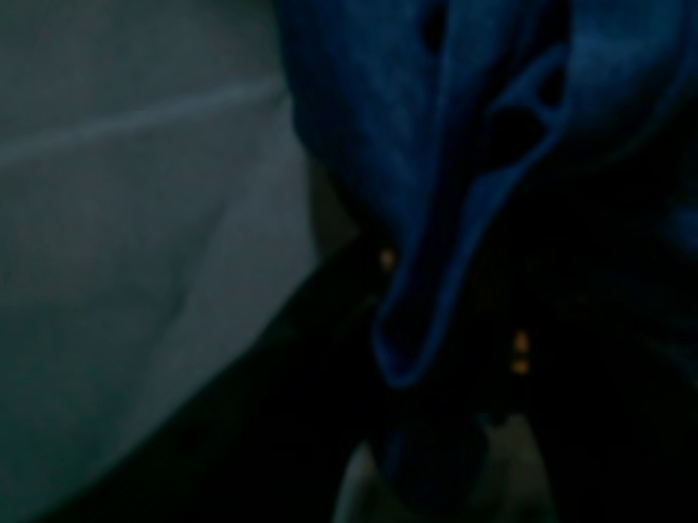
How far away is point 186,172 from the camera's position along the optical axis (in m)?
0.116

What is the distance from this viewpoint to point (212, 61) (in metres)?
0.119

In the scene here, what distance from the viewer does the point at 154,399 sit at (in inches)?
4.38

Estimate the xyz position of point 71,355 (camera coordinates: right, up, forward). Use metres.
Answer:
(-0.051, -0.018, 0.111)

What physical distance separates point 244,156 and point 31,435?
0.219 ft

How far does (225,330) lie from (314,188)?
3.6 cm

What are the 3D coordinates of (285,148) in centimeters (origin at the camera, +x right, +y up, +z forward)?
(-1.3, 2.5, 11.9)

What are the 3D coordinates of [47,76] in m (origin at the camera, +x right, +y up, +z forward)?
(-0.057, 0.036, 0.115)

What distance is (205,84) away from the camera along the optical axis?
0.388 feet

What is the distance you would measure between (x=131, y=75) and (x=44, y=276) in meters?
0.043

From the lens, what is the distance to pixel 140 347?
0.367 ft

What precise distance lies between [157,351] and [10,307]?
2.6cm

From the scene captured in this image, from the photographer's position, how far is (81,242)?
11.3cm

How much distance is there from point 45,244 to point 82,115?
0.086ft

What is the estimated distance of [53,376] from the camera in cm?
11.0

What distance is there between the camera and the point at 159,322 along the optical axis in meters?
0.113

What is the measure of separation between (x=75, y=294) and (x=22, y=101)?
0.039 m

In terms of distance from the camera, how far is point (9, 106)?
0.376 ft
